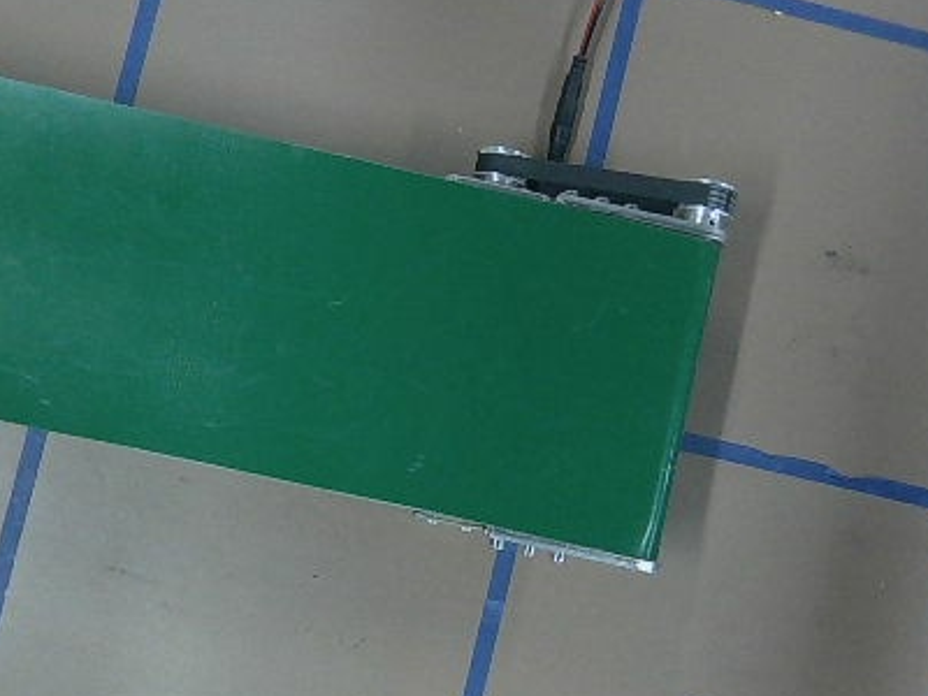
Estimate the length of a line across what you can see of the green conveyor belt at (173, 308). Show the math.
True span ≈ 14.5 cm
Opposite edges: (143, 447), (214, 127)
Apparent span = √((214 - 143)² + (447 - 127)²) = 328 px
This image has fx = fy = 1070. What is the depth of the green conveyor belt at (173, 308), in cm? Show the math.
Depth = focal length · true span / apparent span = 1070 · 14.5 / 328 = 47.3 cm
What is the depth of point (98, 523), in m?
0.537
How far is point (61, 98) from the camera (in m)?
0.473
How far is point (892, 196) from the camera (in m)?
0.567
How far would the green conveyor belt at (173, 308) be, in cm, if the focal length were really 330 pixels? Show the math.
Depth = focal length · true span / apparent span = 330 · 14.5 / 328 = 14.6 cm
